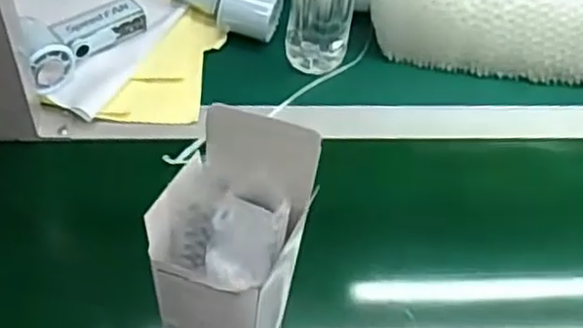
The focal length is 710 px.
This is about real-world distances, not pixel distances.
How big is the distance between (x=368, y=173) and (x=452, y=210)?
161 millimetres

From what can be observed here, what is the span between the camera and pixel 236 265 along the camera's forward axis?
0.418 meters

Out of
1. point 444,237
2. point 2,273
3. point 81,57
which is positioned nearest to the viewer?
point 81,57

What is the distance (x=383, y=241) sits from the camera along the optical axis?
1.291 metres

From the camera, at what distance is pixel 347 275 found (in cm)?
130.7

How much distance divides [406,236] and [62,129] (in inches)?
29.87

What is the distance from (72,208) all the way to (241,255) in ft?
2.355

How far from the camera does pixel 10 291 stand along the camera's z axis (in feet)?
3.413

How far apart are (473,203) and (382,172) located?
0.164m

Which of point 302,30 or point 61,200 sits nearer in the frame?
point 302,30

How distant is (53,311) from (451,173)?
2.305 feet

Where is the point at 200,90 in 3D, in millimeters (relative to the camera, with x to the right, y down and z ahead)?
(-95, -77, 731)

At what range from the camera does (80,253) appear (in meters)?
1.091

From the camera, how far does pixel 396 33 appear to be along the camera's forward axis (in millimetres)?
753

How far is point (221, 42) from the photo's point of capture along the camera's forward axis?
77.3 cm

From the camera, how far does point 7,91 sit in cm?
61.1

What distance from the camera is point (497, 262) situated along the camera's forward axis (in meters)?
1.241

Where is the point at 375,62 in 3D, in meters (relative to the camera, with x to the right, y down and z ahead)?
(0.093, -0.112, 0.784)

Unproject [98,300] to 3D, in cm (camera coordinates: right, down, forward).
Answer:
(-30.8, 21.8, 112.3)

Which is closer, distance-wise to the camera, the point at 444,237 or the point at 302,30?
the point at 302,30

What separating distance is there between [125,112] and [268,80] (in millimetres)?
154

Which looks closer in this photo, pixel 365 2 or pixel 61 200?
pixel 365 2

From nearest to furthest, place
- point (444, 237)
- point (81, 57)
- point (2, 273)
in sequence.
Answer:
1. point (81, 57)
2. point (2, 273)
3. point (444, 237)
